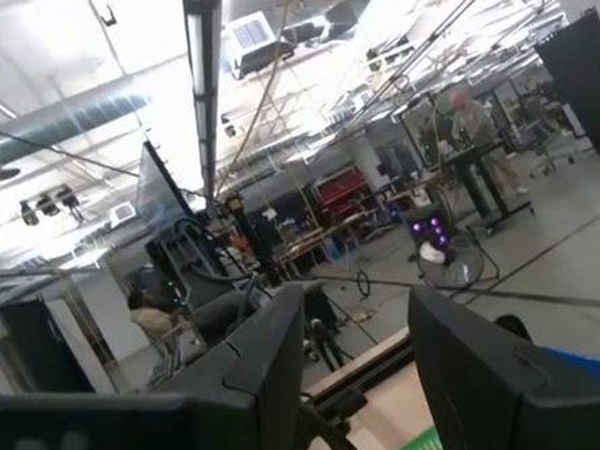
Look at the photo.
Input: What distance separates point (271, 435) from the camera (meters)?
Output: 0.07 m
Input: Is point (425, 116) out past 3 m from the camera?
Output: Yes
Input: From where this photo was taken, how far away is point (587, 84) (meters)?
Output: 4.64 m
